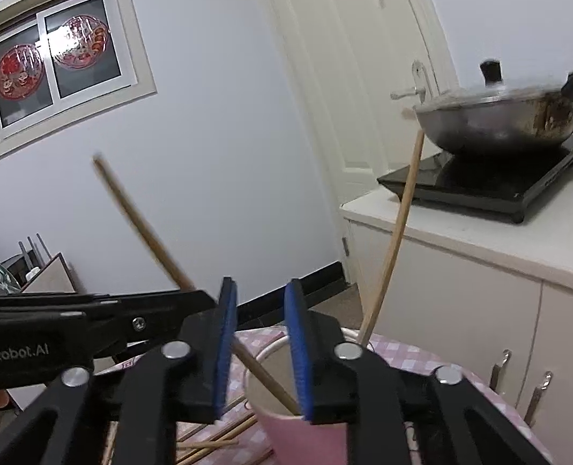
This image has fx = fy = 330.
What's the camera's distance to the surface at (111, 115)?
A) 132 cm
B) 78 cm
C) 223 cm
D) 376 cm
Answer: A)
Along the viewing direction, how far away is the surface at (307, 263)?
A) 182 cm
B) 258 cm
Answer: A)
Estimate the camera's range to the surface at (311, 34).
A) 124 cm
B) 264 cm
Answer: A)
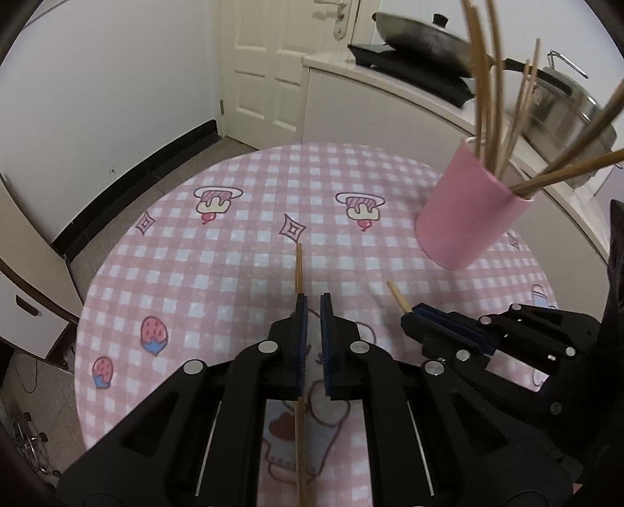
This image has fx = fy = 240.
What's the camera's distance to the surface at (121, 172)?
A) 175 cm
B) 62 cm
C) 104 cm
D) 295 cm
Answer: C)
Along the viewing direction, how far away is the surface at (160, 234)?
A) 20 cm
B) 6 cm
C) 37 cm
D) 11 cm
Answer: A)
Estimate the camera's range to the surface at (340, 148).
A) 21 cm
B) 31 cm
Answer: B)
